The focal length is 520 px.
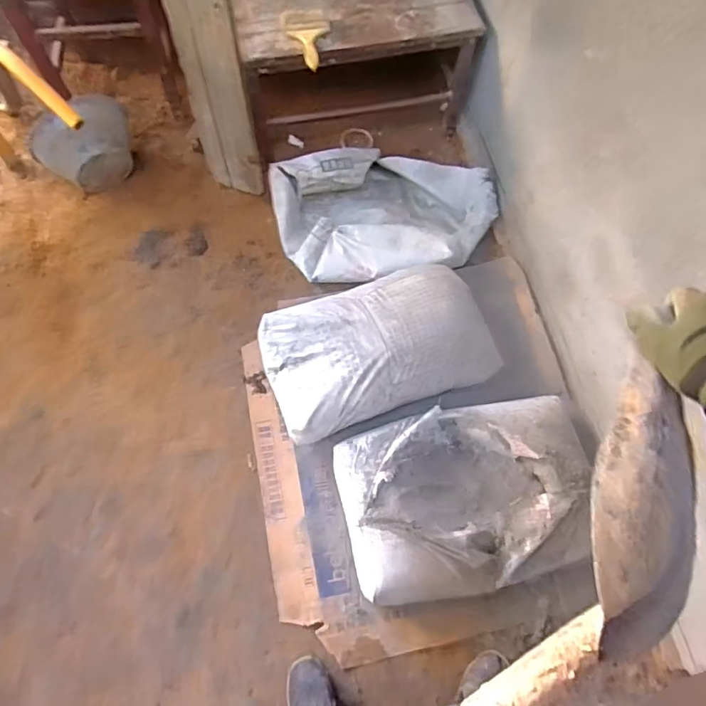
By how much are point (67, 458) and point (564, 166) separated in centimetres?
161.0

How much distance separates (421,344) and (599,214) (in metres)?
0.540

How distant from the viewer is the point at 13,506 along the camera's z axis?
146.2 cm

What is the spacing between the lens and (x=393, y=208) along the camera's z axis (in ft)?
6.039

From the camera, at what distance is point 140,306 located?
1.702 metres

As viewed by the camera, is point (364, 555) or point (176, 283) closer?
point (364, 555)

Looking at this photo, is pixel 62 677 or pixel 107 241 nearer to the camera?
pixel 62 677

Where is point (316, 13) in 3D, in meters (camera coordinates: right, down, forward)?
(-0.115, -1.064, 1.622)

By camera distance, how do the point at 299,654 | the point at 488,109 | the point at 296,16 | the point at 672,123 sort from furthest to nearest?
the point at 488,109, the point at 296,16, the point at 299,654, the point at 672,123

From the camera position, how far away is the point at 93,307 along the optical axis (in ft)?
5.617

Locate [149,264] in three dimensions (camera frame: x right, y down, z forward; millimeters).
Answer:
(-695, -303, 1772)

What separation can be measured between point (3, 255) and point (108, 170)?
0.464m

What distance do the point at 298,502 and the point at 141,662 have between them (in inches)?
21.06

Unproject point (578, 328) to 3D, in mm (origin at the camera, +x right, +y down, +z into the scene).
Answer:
(625, -68, 1434)

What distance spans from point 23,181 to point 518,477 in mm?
2018

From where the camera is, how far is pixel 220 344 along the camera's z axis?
1.627 meters

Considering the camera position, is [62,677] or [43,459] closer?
[62,677]

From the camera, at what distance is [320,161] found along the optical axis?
1.764 metres

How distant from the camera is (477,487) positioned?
140.5 cm

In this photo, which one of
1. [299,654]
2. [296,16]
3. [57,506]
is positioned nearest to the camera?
[299,654]

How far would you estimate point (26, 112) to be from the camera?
1.912 meters

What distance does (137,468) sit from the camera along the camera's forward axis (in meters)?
1.462

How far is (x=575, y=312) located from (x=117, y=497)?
136.1cm
